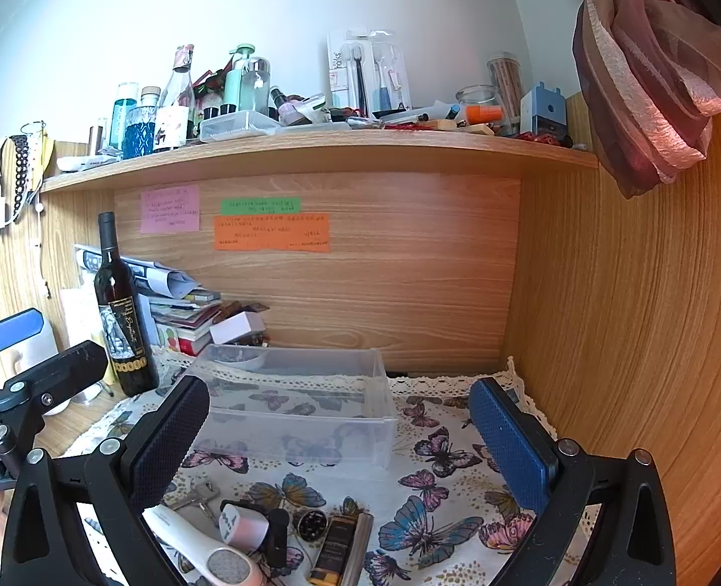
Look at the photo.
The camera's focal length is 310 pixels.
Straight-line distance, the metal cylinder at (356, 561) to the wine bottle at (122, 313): 424 mm.
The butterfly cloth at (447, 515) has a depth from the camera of 239 mm.
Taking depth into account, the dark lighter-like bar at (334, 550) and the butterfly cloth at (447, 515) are 116 mm apart.
